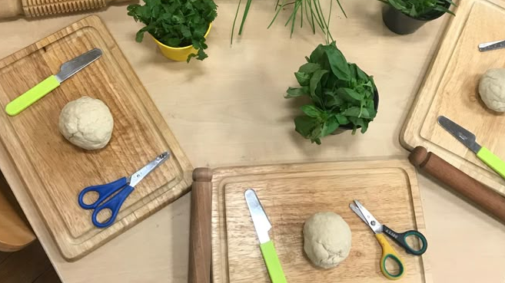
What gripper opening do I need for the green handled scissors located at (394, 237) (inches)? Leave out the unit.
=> 2.6
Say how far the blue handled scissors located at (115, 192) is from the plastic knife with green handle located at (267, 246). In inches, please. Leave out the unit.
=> 8.6
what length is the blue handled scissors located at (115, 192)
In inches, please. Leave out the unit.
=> 5.1
